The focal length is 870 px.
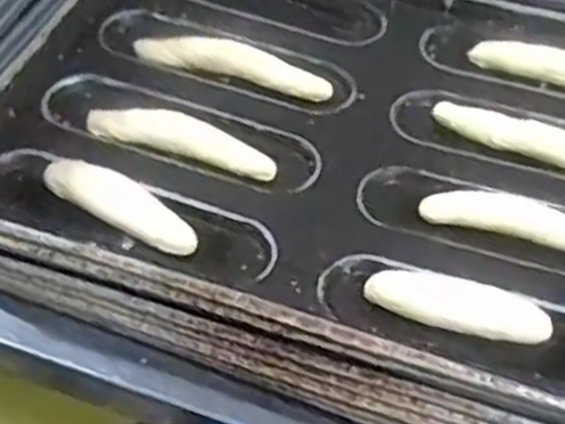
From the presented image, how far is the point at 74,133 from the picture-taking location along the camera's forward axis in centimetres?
64.8

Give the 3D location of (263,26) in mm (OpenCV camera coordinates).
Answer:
(-16, -159, 753)

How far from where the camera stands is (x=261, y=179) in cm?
63.5

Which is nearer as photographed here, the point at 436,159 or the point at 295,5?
the point at 436,159

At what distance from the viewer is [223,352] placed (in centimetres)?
57.5

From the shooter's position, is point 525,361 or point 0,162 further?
point 0,162

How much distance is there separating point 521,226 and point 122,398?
0.305 meters

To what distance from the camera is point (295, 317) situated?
0.525 m

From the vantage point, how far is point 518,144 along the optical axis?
65.2cm

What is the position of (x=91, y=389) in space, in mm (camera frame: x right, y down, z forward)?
(-137, 127, 626)

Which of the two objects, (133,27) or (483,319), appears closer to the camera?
(483,319)

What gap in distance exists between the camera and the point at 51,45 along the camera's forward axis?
0.716m

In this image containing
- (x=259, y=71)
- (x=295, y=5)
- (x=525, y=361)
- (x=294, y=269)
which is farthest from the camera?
(x=295, y=5)

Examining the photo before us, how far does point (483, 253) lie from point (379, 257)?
71 millimetres

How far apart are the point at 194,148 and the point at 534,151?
0.254 metres

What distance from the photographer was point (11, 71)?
683mm

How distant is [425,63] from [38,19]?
32.0 centimetres

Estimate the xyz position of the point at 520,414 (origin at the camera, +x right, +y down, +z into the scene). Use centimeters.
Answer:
(14.3, 12.2, 51.7)

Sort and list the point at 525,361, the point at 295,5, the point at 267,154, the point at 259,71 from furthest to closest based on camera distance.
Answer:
the point at 295,5, the point at 259,71, the point at 267,154, the point at 525,361

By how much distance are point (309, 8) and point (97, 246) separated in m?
0.335

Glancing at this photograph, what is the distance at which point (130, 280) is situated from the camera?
0.554m

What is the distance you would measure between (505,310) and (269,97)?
0.866 ft

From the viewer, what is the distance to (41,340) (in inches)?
25.06
